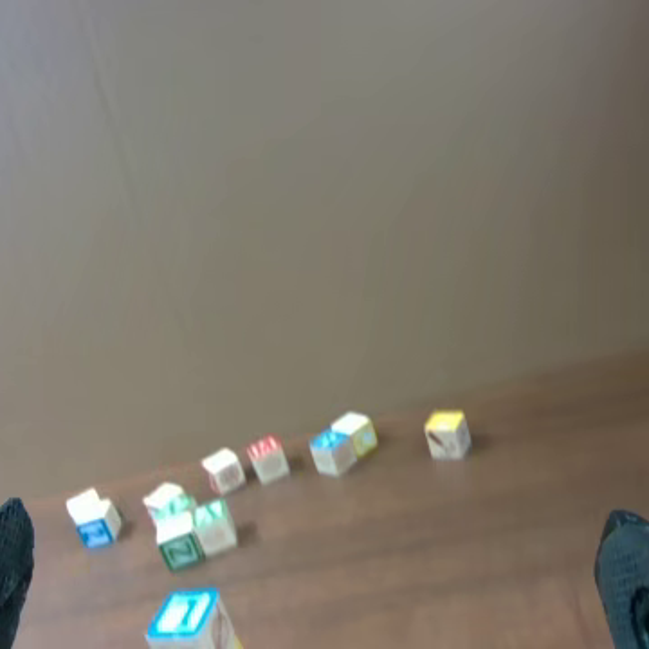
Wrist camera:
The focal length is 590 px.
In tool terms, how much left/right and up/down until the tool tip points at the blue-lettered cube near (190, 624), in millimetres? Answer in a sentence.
Move 62 mm left and 183 mm down to align with the blue-lettered cube near (190, 624).

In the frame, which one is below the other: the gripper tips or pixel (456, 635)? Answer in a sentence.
In the frame, pixel (456, 635) is below the gripper tips.

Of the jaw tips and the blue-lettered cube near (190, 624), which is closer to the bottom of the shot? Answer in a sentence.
The blue-lettered cube near (190, 624) is closer to the bottom edge than the jaw tips.

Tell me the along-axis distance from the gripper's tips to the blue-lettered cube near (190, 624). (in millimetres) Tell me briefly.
Still 127 mm.

